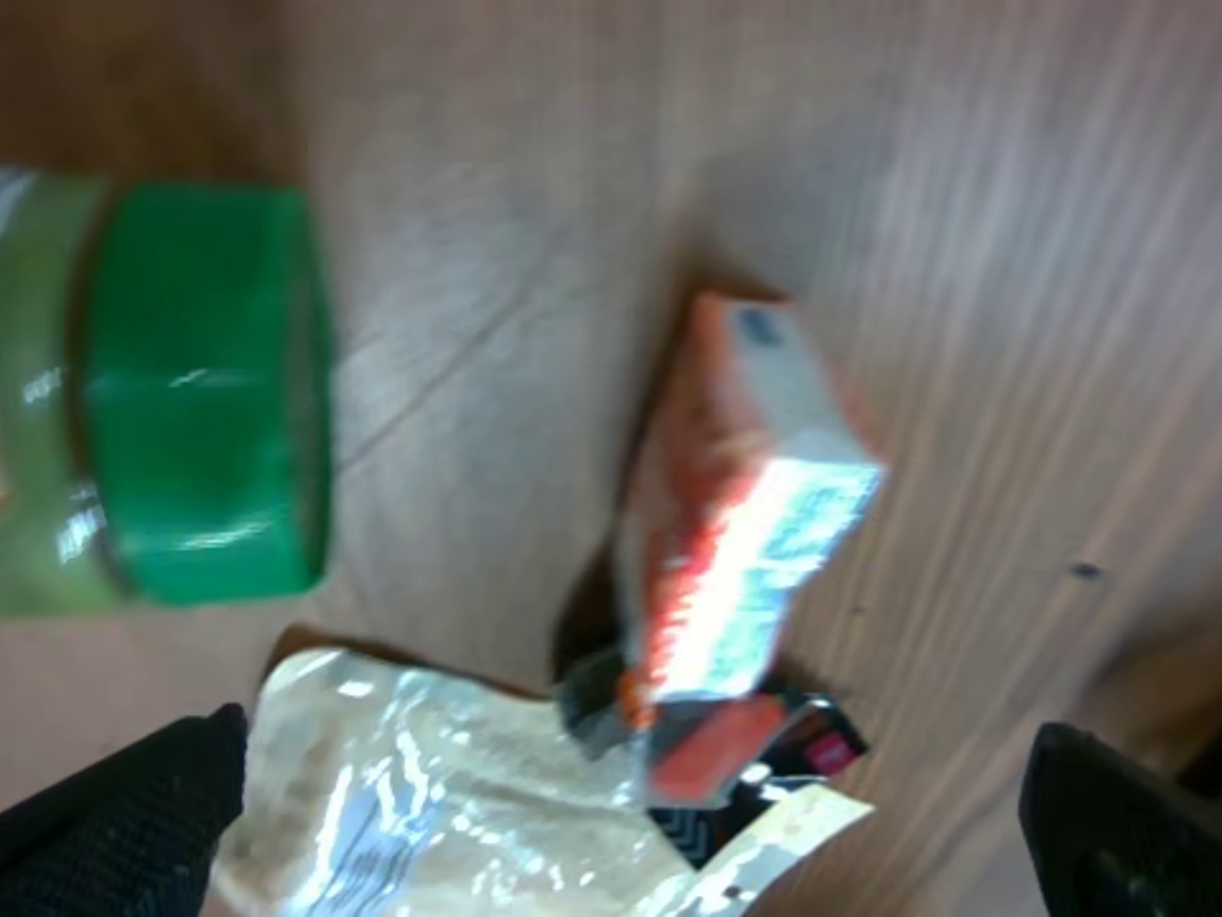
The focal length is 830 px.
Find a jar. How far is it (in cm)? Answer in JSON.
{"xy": [77, 319], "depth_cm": 10.0}
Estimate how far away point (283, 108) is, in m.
0.139
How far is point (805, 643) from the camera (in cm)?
27.3
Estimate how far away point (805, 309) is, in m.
0.184
